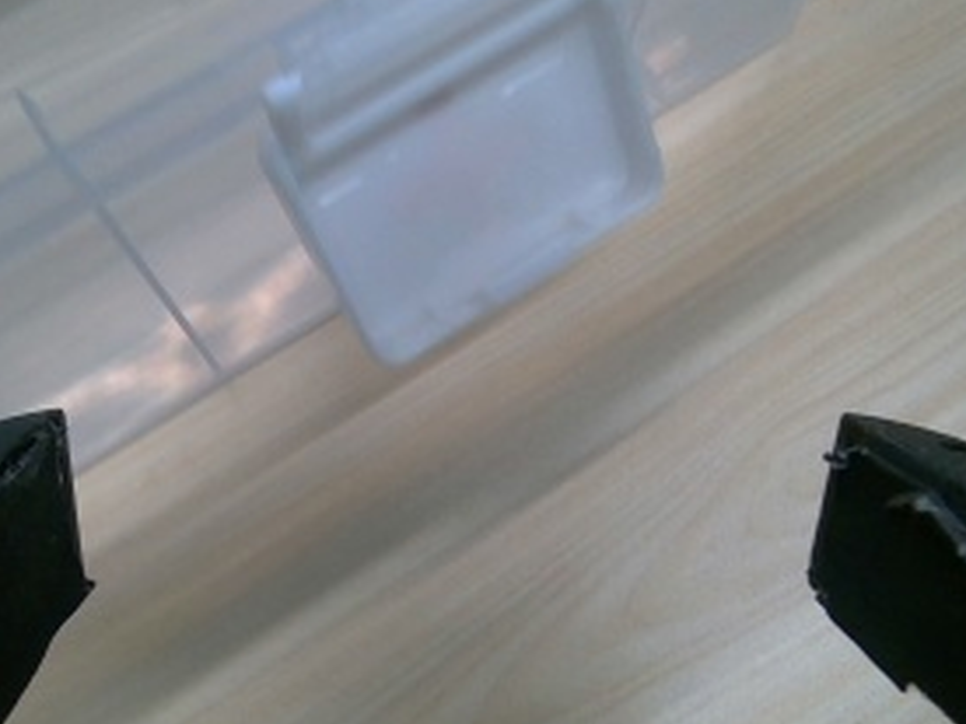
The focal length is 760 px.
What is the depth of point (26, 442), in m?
0.083
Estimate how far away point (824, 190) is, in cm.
21.1
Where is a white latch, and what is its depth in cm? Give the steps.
Pixel: (467, 166)
Endpoints: (298, 225), (623, 27)
Span in pixels = √((623 − 298)² + (225 − 27)²) = 381 px
True span ≈ 7.0 cm
Depth = focal length × true span ÷ span in pixels = 760 × 7.0 ÷ 381 = 14.0 cm
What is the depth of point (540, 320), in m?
0.205
